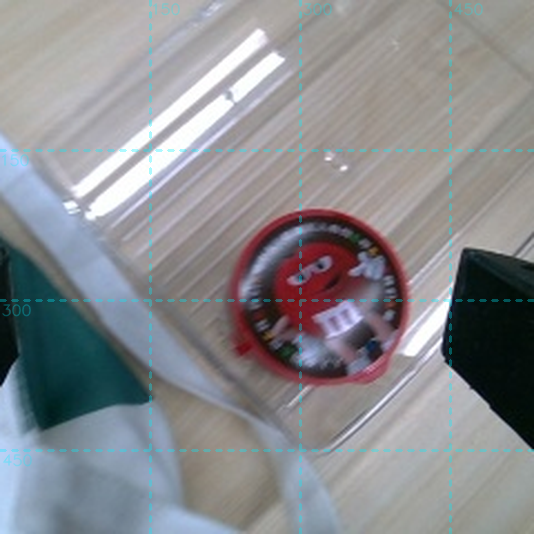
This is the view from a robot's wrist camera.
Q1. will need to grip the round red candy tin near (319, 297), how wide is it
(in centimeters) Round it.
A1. 6

